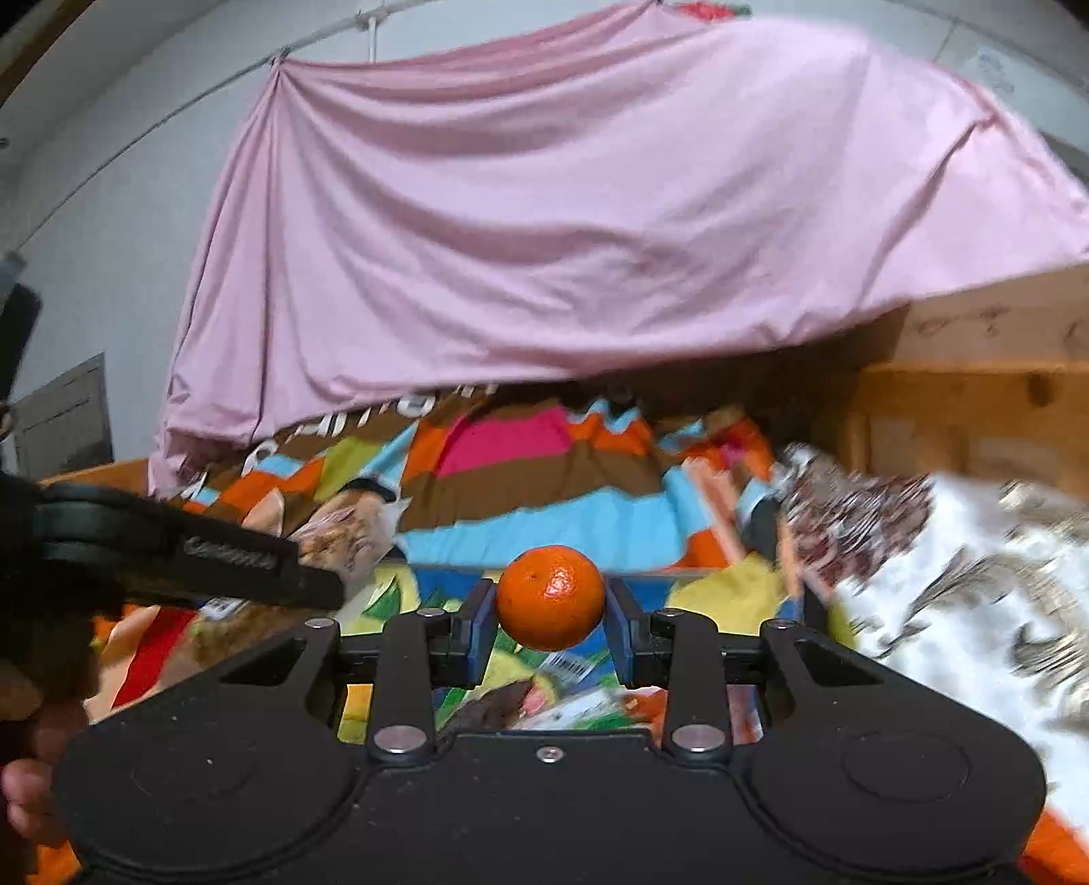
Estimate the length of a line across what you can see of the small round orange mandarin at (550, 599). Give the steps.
Real span ≈ 2.9 cm
Endpoints: (550, 546), (550, 651)
Span in the image = 651 - 546 = 105 px
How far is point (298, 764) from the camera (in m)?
0.047
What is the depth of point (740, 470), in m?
0.474
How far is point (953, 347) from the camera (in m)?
0.345
